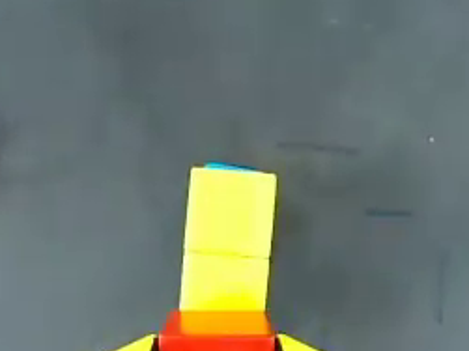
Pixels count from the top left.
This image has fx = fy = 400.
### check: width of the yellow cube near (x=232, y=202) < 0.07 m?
Yes.

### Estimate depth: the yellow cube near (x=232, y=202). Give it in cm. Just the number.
14

